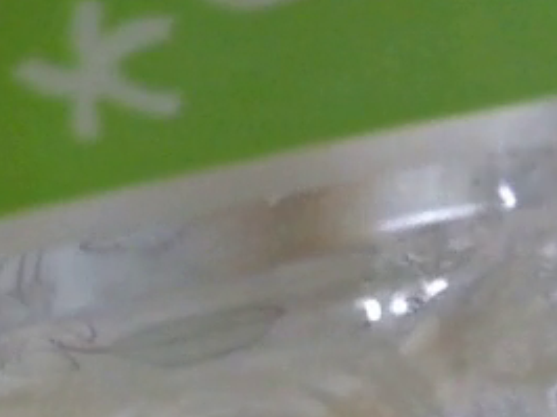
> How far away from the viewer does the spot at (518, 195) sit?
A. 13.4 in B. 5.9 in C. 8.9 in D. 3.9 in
D
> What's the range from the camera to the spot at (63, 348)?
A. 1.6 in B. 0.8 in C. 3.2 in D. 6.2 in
C
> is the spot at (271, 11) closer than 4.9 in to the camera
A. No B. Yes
B
